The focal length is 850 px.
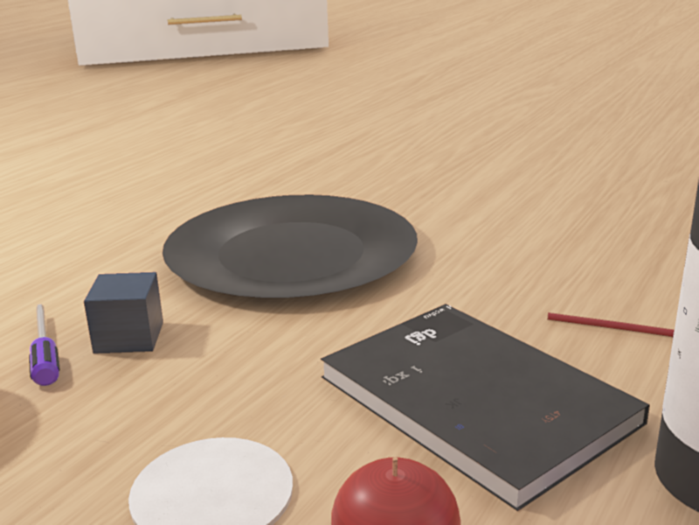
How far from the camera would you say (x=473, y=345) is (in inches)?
25.04

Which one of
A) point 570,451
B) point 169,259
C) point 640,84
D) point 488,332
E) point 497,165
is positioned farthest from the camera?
point 640,84

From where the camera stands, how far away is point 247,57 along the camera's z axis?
171.4 centimetres

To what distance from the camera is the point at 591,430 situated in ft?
1.764

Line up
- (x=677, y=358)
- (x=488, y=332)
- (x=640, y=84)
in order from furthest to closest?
(x=640, y=84)
(x=488, y=332)
(x=677, y=358)

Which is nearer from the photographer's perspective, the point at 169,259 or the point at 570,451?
the point at 570,451

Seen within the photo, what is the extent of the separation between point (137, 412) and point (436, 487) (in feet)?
0.839

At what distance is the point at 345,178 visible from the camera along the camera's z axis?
103.4 cm

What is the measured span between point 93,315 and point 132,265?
16.9cm

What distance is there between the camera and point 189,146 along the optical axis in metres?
1.170

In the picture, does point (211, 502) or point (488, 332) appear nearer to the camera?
point (211, 502)

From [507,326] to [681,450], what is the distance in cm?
22.0

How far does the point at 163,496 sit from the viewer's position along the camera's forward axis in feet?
1.674

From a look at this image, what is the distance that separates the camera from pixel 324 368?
62.7cm

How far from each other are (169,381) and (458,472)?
231mm

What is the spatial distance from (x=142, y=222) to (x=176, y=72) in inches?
29.99

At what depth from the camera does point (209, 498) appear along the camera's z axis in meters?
0.508

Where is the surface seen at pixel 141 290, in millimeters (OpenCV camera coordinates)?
(-163, 22, 665)

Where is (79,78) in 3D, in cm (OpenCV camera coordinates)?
(-50.3, -34.3, 157.9)

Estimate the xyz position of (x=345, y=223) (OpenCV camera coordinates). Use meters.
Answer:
(-0.004, -0.041, 0.886)

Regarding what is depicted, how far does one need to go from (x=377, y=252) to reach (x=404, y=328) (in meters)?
0.163

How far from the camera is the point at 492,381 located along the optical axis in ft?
1.937
